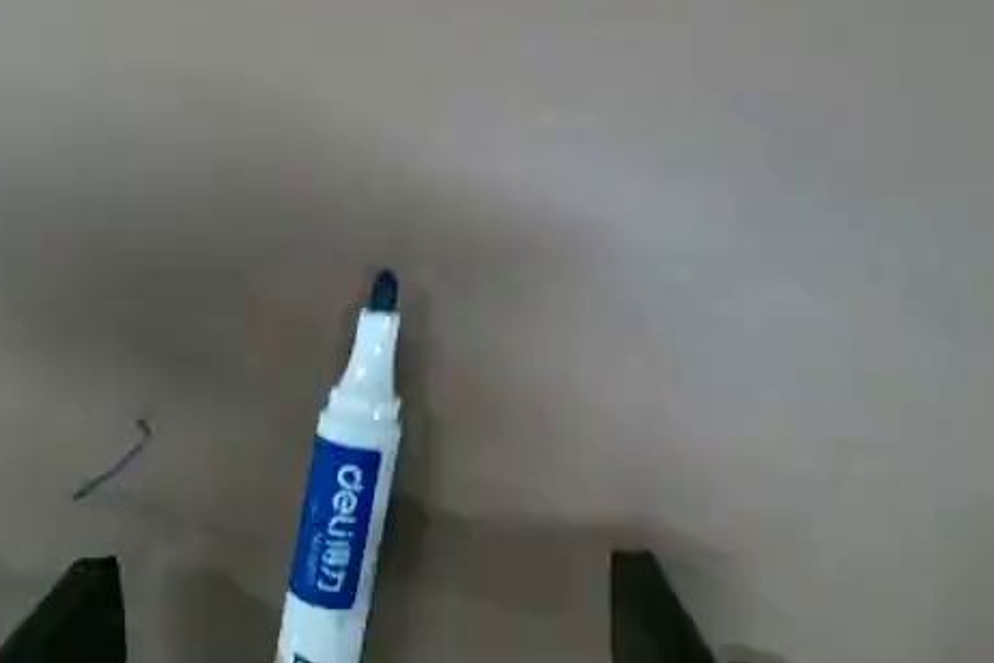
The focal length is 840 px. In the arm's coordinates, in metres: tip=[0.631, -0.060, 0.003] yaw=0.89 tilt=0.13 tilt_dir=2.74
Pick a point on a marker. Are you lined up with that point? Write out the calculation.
Marker: pixel (341, 511)
Where the gripper would land: (374, 560)
Error right in the image ≈ -0.004 m
Error up in the image ≈ 0.013 m
Image right, in the arm's axes = (cos(yaw), sin(yaw)) = (cos(0.89), sin(0.89)) = (0.629, 0.777)
Image up, in the arm's axes = (-sin(yaw), cos(yaw)) = (-0.777, 0.629)
Move = error right × image right + error up × image up = -0.004 × (0.629, 0.777) + 0.013 × (-0.777, 0.629) = (-0.013, 0.005) m
Target = tip + move = (0.631, -0.060) + (-0.013, 0.005) = (0.618, -0.055) m
Length of the move = √((-0.013)² + 0.005²) = 0.014 m
Lined up (within 0.02 m)? 0.014 < 0.02, so yes
